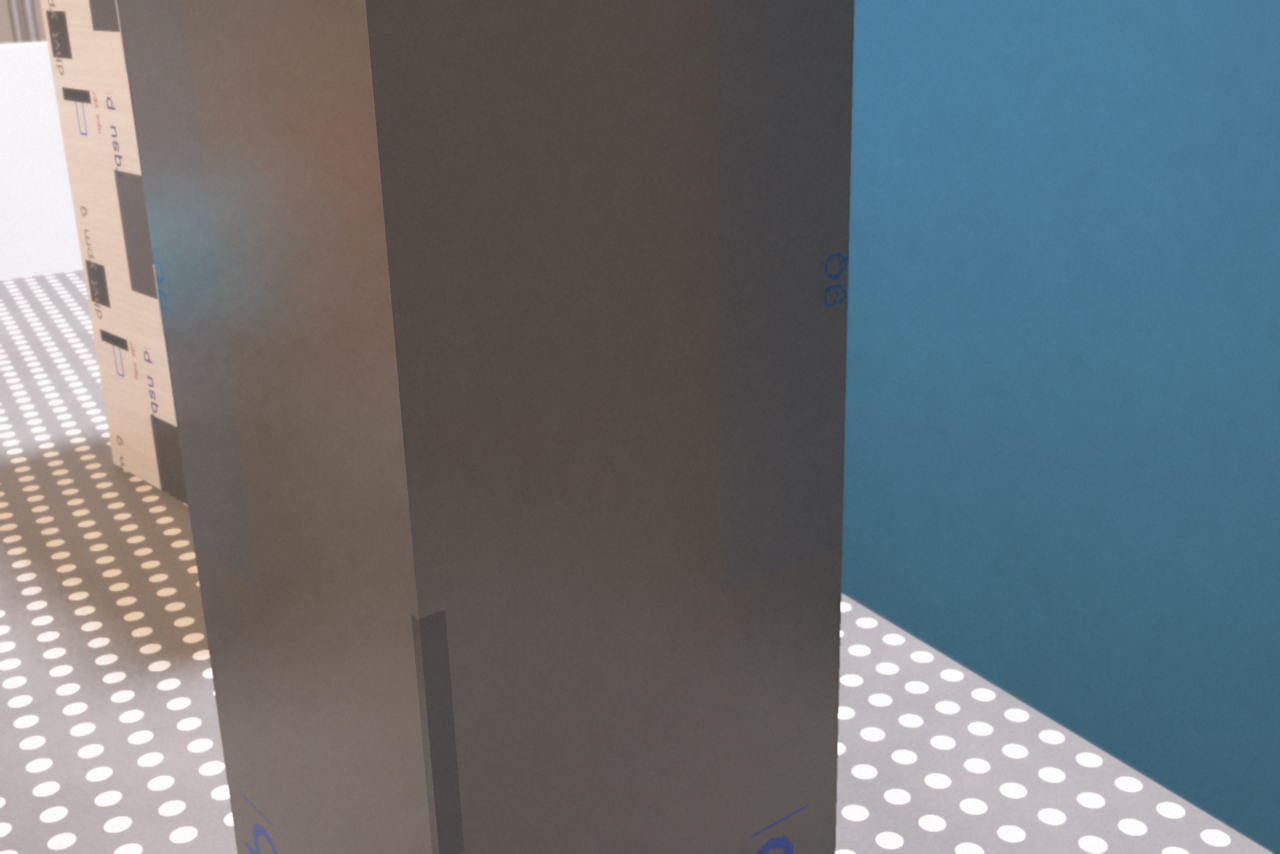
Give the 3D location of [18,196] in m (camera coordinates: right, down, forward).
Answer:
(-0.333, -0.123, 0.753)

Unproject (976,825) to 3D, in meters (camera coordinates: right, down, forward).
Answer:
(0.065, 0.077, 0.272)

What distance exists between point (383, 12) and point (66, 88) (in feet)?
1.083

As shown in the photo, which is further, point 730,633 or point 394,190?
point 730,633

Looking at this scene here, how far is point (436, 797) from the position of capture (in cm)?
17.1

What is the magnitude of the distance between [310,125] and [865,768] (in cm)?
19.1

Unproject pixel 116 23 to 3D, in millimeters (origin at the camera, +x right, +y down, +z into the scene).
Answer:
(-147, -113, 393)

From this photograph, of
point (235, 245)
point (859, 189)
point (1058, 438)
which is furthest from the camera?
point (859, 189)

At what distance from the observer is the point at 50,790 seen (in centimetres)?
29.2

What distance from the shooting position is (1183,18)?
0.422 metres

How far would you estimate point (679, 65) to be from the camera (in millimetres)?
168

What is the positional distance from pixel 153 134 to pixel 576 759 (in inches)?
4.01

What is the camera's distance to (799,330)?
19.2 cm

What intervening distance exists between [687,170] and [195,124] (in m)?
0.063

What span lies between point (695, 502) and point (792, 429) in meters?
0.019

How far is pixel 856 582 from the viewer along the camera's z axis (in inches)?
24.62

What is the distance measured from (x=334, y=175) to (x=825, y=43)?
0.068 m

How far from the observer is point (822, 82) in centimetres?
18.4

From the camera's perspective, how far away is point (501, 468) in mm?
165

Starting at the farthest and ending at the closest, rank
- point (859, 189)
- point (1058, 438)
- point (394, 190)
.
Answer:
point (859, 189)
point (1058, 438)
point (394, 190)

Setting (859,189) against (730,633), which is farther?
(859,189)

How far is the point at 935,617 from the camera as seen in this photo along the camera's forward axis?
58.0 centimetres
